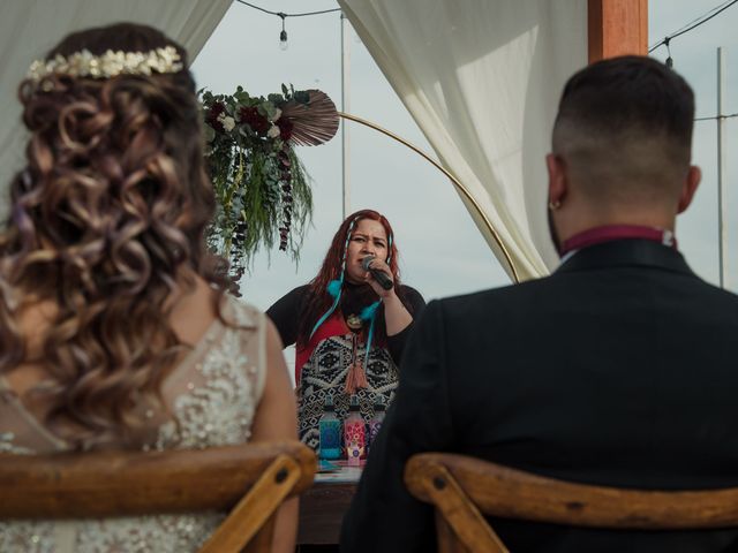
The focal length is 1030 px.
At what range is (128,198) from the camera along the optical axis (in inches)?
55.1

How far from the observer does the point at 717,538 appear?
4.79 ft

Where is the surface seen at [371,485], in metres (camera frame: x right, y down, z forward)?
(0.00, 0.31, 1.55)

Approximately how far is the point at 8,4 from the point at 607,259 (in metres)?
3.25

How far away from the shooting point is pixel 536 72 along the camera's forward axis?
13.5 feet

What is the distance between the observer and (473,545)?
139 centimetres

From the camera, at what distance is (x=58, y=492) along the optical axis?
128 centimetres

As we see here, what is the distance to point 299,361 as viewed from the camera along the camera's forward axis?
4.18m

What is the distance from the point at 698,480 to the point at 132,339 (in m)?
0.82

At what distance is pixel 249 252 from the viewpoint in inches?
148

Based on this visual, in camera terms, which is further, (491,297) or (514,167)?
(514,167)

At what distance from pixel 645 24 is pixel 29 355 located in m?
3.01

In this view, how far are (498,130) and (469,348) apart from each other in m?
2.74

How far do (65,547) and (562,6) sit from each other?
3.28 m

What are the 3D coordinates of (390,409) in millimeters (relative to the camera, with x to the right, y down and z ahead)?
(32, 201, 1553)

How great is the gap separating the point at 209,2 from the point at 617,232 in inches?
116

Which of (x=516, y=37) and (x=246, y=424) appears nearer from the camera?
(x=246, y=424)

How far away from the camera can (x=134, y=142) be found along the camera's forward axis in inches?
56.0

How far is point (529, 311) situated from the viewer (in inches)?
60.4

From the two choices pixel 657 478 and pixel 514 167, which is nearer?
pixel 657 478

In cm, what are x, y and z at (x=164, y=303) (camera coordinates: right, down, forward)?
(-28, 4, 142)
